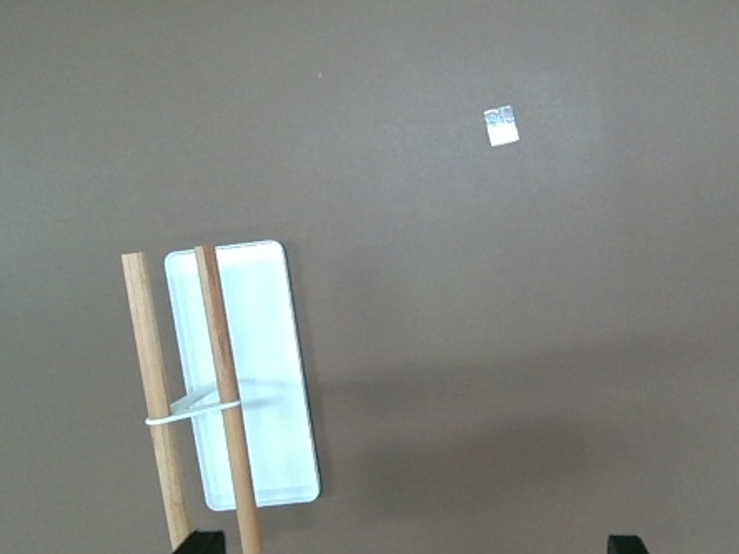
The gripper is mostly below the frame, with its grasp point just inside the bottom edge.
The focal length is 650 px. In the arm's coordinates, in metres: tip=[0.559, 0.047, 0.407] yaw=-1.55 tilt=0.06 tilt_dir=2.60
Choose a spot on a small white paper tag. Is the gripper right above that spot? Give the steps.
Small white paper tag: pixel (500, 117)
Going straight down, the gripper lands at: (462, 309)
Gap right in the picture: about 0.035 m
Gap up in the picture: about 0.164 m
Picture right, in the arm's axes = (cos(yaw), sin(yaw)) = (cos(-1.55), sin(-1.55)) = (0.021, -1.000)
Picture up, in the arm's axes = (-sin(yaw), cos(yaw)) = (1.000, 0.021)
Move = gap right * picture right + gap up * picture up = 0.035 * (0.021, -1.000) + 0.164 * (1.000, 0.021) = (0.165, -0.032) m
Goal = tip + move = (0.559, 0.047) + (0.165, -0.032) = (0.724, 0.015) m
Distance to move = sqrt(0.165^2 + (-0.032)^2) = 0.168 m
Lined up (within 0.02 m)? 0.168 >= 0.02, so no
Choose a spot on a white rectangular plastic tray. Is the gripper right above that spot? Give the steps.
White rectangular plastic tray: pixel (257, 288)
Going straight down, the gripper lands at: (462, 309)
Gap right in the picture: about -0.180 m
Gap up in the picture: about 0.023 m
Picture right, in the arm's axes = (cos(yaw), sin(yaw)) = (cos(-1.55), sin(-1.55)) = (0.021, -1.000)
Picture up, in the arm's axes = (-sin(yaw), cos(yaw)) = (1.000, 0.021)
Move = gap right * picture right + gap up * picture up = -0.180 * (0.021, -1.000) + 0.023 * (1.000, 0.021) = (0.019, 0.180) m
Goal = tip + move = (0.559, 0.047) + (0.019, 0.180) = (0.578, 0.227) m
Distance to move = sqrt(0.019^2 + 0.180^2) = 0.181 m
Lined up (within 0.02 m)? 0.181 >= 0.02, so no
